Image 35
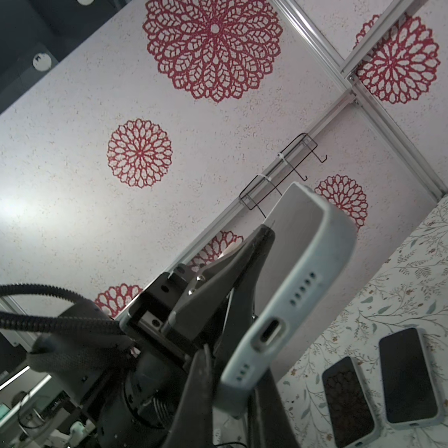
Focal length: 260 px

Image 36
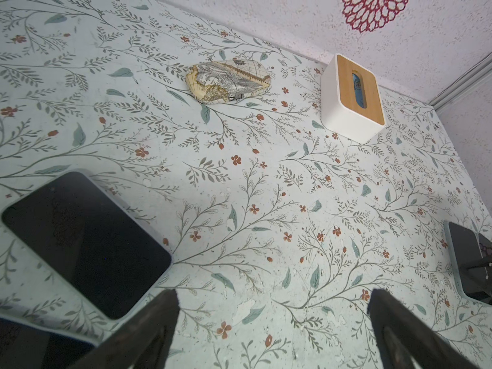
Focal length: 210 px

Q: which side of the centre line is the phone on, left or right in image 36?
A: Left.
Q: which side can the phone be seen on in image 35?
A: Right.
